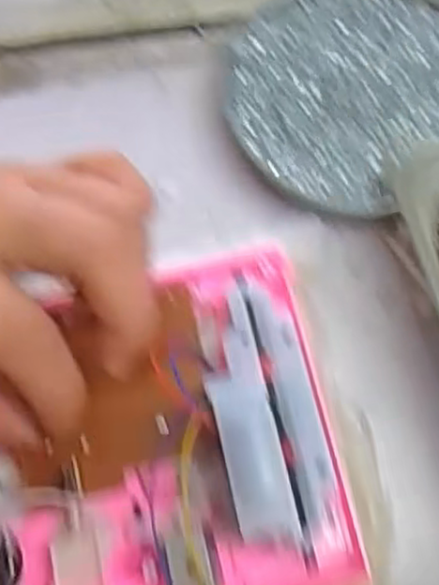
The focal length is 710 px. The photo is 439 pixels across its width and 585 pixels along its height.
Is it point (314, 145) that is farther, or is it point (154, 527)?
point (314, 145)

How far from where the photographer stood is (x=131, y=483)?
10.82 inches

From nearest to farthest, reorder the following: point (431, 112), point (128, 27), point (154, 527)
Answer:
point (154, 527)
point (431, 112)
point (128, 27)

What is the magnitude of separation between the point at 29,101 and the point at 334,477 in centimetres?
25.1

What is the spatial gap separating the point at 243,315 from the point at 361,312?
7.6cm

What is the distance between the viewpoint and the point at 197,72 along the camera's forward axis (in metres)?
0.378

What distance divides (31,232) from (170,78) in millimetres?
192

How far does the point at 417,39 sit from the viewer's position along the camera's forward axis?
0.353 meters

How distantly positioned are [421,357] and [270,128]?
0.439ft

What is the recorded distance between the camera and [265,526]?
24.0cm

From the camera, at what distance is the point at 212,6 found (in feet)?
1.241

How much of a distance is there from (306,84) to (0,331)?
21.2 cm

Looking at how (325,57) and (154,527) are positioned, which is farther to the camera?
(325,57)

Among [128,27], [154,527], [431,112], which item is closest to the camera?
[154,527]

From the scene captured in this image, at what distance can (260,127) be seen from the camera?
348mm

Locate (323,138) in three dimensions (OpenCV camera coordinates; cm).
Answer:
(5.2, -7.7, 34.5)

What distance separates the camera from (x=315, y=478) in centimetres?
25.5

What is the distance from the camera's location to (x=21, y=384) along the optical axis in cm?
22.4

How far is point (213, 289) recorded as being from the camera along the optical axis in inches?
11.36

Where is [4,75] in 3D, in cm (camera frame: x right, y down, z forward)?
(-11.2, -11.5, 38.0)

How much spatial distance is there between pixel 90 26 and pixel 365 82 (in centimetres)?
15.1

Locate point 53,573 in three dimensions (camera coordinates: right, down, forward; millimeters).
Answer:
(-57, 99, 263)
